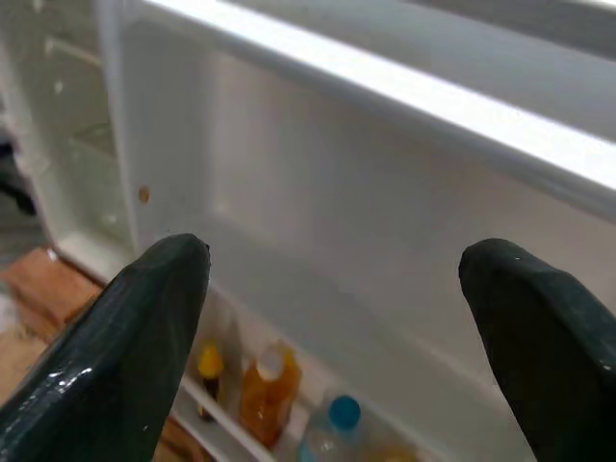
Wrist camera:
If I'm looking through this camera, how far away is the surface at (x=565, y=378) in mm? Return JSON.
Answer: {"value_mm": 64}
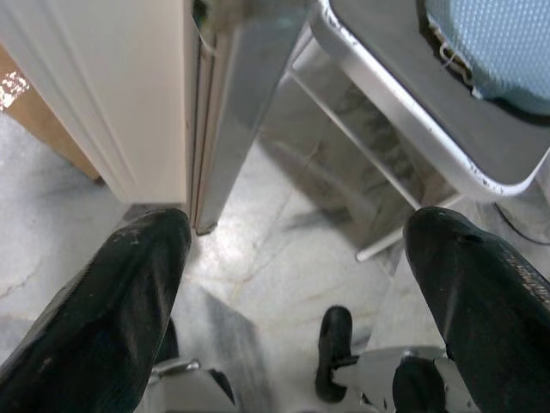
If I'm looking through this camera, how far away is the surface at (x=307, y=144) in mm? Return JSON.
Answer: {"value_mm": 813}
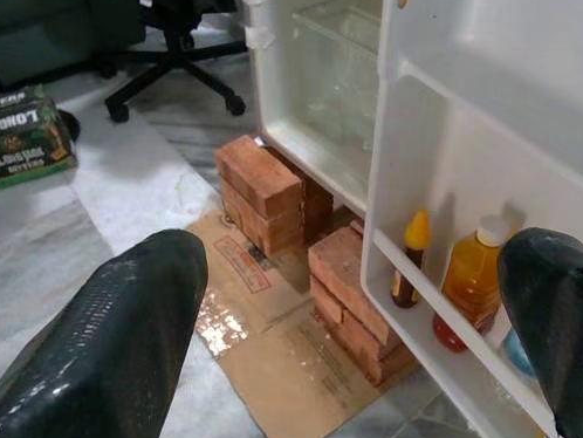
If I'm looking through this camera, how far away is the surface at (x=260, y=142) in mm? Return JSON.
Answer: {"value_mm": 1027}
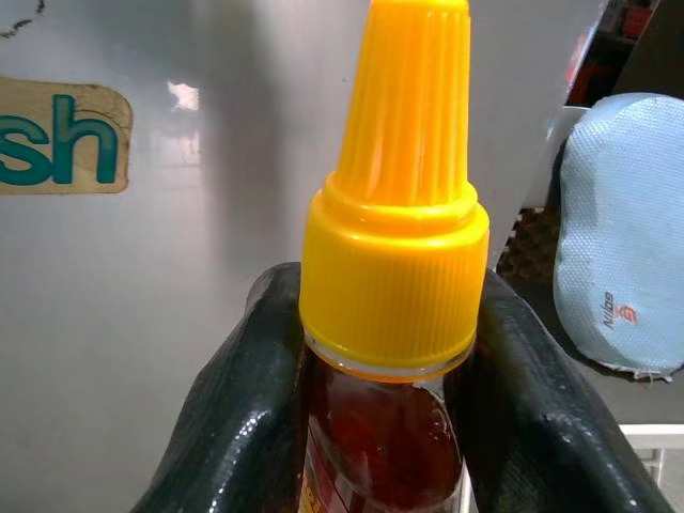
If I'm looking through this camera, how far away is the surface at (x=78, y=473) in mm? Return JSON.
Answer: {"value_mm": 279}
